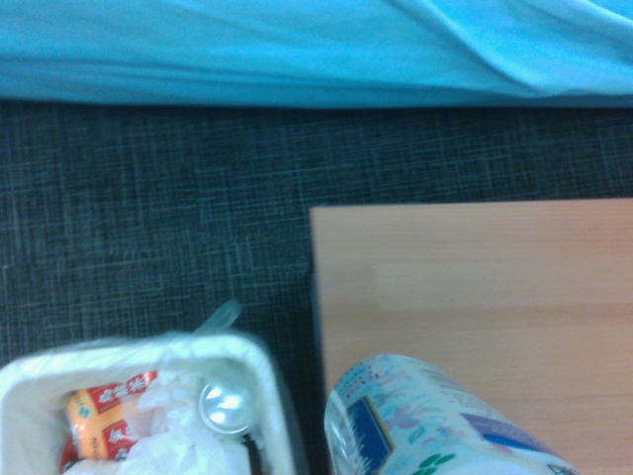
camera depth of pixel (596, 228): 391 mm.
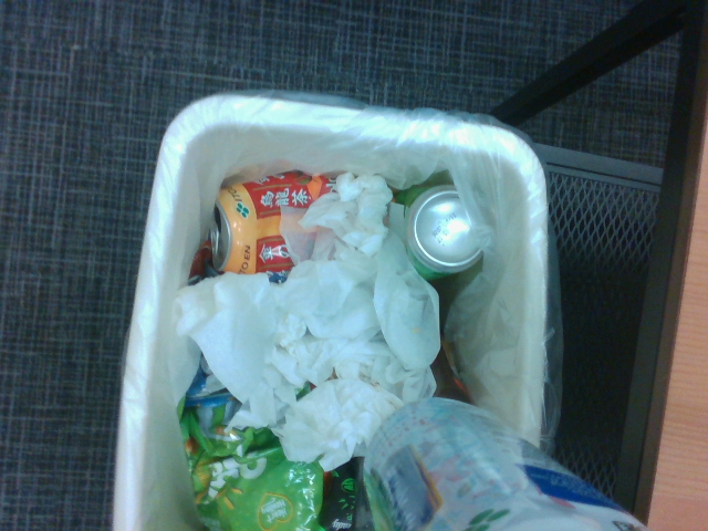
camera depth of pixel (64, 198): 759 mm.
